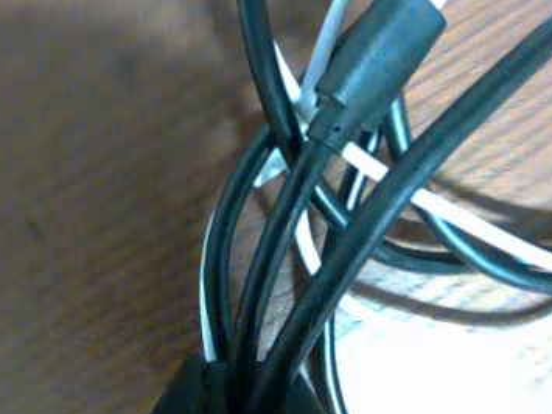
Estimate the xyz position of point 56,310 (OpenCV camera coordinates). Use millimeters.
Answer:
(-45, 21, 100)

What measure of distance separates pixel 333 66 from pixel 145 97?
0.140 feet

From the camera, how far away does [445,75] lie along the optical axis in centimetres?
11.1

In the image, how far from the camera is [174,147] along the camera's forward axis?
10.2 cm

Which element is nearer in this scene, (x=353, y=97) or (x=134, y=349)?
(x=353, y=97)

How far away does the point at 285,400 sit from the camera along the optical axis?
7.5 centimetres

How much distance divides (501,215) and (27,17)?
0.354 feet

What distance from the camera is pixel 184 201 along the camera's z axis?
103mm

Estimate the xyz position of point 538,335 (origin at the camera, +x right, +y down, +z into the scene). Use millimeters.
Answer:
(59, 29, 117)

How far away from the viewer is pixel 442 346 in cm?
11.4

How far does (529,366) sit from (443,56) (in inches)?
2.82

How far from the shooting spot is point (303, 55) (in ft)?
0.346

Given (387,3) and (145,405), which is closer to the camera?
(387,3)

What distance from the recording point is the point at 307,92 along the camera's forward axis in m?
0.094

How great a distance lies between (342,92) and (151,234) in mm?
50

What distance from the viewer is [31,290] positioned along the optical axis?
0.324 feet

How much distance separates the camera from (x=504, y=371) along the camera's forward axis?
0.116m

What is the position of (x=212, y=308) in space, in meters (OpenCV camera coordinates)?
(-0.012, 0.019, 0.092)

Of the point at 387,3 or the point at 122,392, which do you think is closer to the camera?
the point at 387,3
